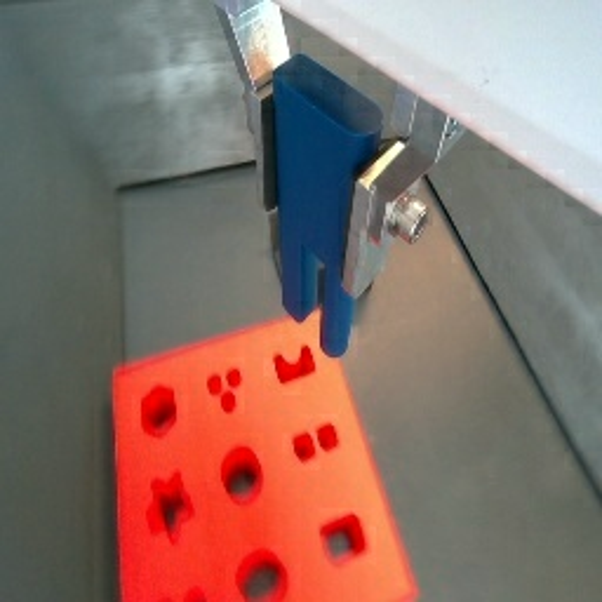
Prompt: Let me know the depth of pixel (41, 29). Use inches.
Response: 19.5 inches.

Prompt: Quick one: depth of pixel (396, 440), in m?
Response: 0.421 meters.

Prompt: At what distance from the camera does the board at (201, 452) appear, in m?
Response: 0.346 meters.

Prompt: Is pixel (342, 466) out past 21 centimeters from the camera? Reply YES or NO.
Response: YES.

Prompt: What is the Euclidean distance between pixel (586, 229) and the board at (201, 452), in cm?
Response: 50.7 centimeters.

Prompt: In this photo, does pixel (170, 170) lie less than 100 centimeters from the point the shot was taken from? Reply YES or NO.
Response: YES.

